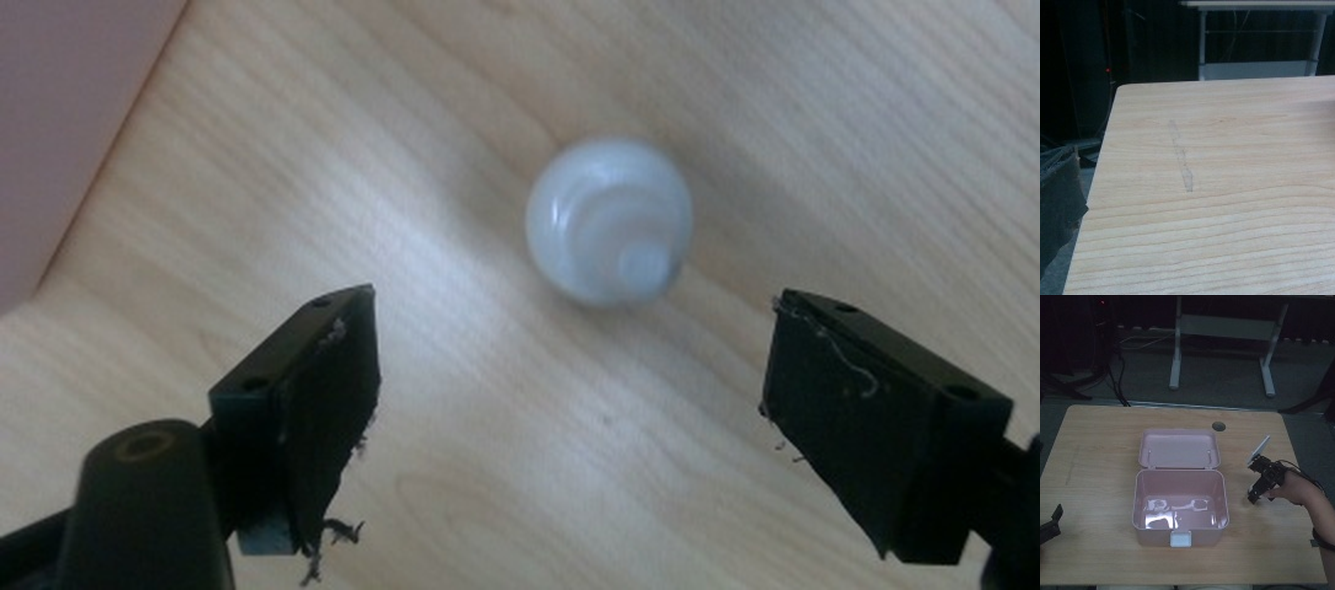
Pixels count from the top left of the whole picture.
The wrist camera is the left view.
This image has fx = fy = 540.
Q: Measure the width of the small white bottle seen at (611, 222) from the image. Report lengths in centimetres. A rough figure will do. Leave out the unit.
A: 4
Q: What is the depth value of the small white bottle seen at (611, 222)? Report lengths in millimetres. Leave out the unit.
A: 145
